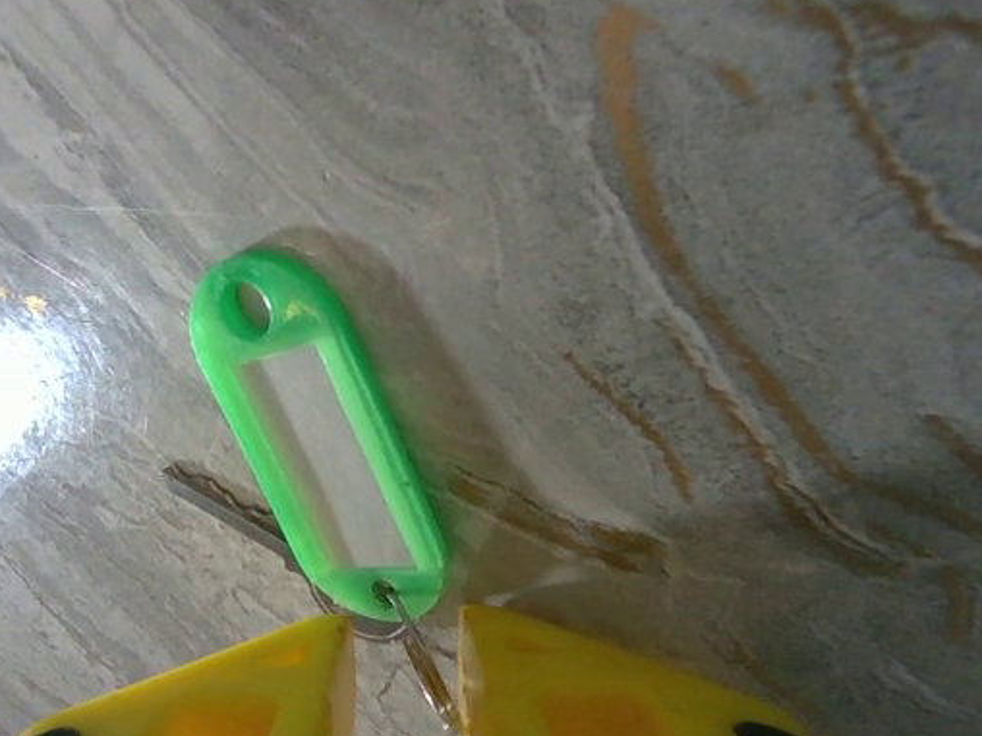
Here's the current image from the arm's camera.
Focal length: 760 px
From one end to the other, the green plastic key tag at pixel (277, 344) is roughly 5 centimetres.
From the lens, the green plastic key tag at pixel (277, 344) is about 9 centimetres away.
